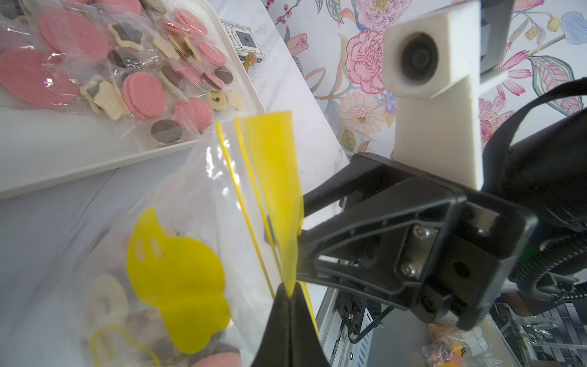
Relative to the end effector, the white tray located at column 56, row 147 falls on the left.
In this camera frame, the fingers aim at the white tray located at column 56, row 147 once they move up.
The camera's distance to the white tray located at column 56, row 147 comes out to seventeen centimetres.
